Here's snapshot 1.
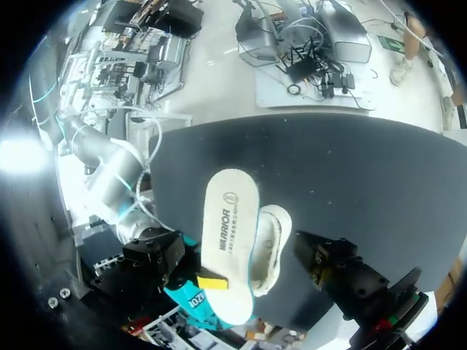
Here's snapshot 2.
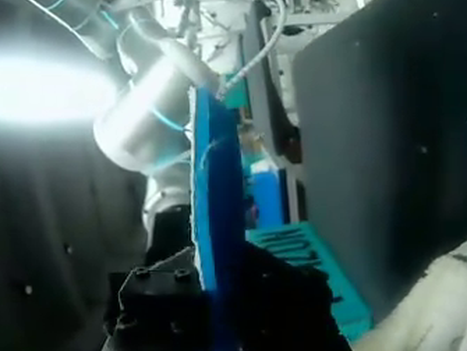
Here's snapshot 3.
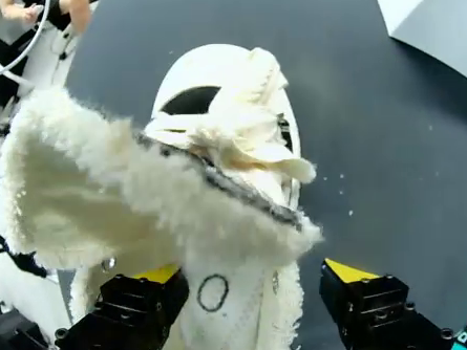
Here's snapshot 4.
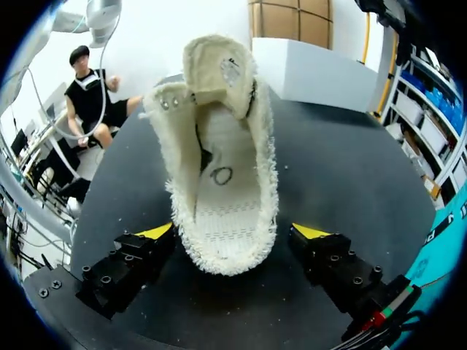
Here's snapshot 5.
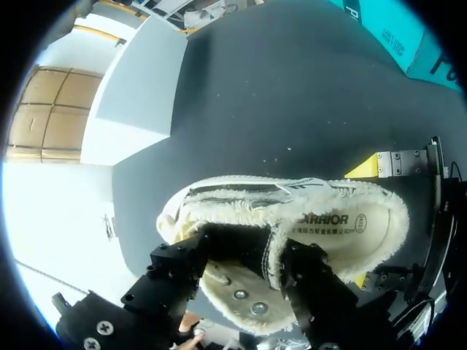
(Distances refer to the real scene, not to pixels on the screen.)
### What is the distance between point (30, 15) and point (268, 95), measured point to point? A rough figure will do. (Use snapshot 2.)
approx. 3.08 m

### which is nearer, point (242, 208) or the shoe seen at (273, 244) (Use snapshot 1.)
point (242, 208)

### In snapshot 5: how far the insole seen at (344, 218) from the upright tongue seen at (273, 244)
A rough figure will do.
approx. 0.08 m

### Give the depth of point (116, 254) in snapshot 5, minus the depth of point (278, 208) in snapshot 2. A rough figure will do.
-0.65 m

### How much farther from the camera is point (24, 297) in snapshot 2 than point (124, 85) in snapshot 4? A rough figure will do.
1.09 m

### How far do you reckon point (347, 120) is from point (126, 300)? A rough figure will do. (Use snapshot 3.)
approx. 0.19 m

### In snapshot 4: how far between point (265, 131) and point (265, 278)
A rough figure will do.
approx. 0.11 m

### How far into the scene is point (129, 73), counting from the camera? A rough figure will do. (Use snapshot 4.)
approx. 1.09 m

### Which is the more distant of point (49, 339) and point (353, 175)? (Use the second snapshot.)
point (49, 339)

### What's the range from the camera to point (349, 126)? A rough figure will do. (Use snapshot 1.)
approx. 0.20 m

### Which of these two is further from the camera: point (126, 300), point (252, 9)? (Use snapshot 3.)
point (252, 9)

